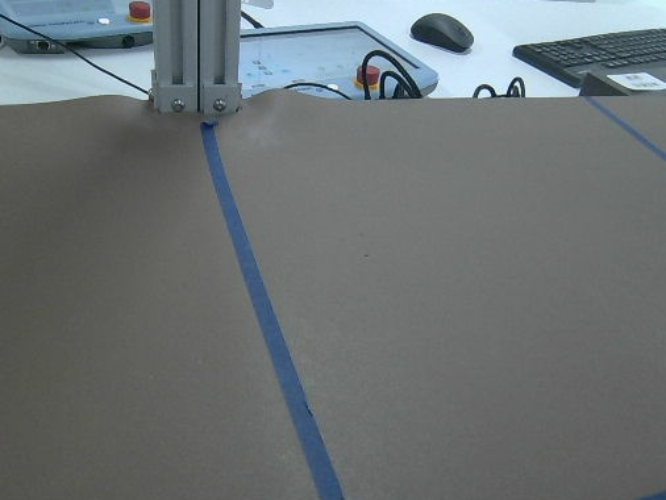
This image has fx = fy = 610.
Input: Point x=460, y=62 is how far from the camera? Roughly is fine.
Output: 37 inches.
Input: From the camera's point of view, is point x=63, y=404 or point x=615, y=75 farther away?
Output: Point x=615, y=75.
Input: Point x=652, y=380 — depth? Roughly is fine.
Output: 13 inches.
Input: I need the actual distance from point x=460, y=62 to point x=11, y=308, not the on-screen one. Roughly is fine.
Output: 31 inches.
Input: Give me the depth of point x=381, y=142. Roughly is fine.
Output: 19 inches.
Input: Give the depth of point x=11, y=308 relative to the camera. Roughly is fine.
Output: 12 inches.
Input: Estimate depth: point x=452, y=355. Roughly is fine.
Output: 12 inches.
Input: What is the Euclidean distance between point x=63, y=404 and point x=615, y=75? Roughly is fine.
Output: 31 inches.
